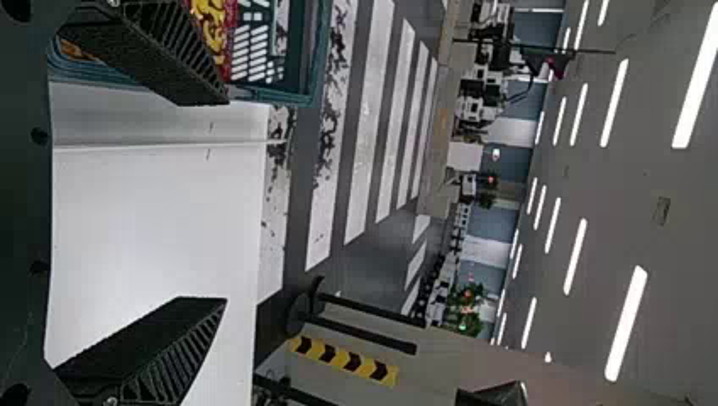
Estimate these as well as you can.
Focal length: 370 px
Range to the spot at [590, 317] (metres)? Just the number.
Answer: 4.65
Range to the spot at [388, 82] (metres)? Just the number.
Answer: 3.67
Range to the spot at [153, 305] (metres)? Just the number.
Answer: 0.47
